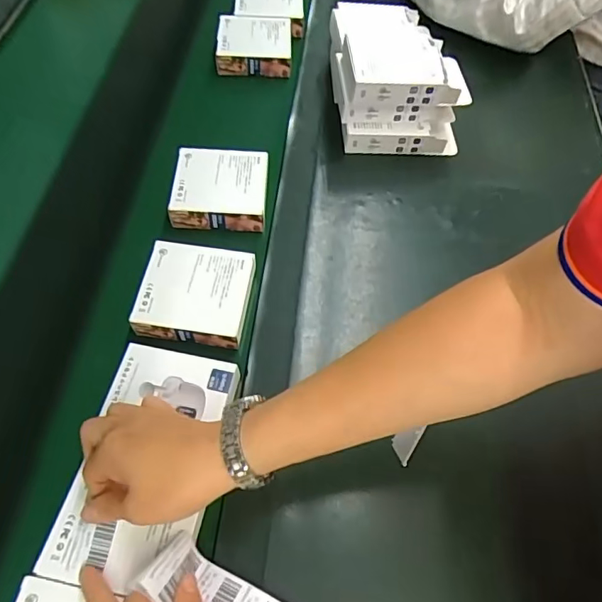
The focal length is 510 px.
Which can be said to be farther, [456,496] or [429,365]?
[456,496]

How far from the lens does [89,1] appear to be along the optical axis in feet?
4.114

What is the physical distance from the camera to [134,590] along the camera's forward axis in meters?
0.307

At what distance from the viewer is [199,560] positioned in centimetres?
35.1

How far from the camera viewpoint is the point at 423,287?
0.503m

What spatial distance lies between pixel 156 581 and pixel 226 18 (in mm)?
655

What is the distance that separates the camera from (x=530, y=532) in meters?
0.448

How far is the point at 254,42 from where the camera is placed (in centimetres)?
65.3

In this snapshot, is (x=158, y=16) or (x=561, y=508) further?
(x=158, y=16)

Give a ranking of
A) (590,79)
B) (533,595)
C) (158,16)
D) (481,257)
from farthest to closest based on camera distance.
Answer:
1. (158,16)
2. (590,79)
3. (481,257)
4. (533,595)

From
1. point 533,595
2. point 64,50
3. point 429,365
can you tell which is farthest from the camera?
point 64,50

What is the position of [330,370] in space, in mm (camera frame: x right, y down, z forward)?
(19, 44, 321)

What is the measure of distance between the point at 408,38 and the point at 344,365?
1.520 feet

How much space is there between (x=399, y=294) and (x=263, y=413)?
0.228 meters

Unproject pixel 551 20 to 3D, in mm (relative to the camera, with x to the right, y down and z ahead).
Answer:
(318, -355, 642)

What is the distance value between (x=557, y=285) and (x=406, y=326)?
0.293 ft

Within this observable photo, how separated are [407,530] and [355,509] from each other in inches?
2.01

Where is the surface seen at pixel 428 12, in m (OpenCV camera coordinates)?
(0.183, -0.414, 0.727)

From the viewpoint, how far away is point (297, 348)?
46.1 cm

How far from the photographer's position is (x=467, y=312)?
0.305 meters

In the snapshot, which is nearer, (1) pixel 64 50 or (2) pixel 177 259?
(2) pixel 177 259

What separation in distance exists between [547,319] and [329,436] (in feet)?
0.477

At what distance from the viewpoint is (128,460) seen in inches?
12.31
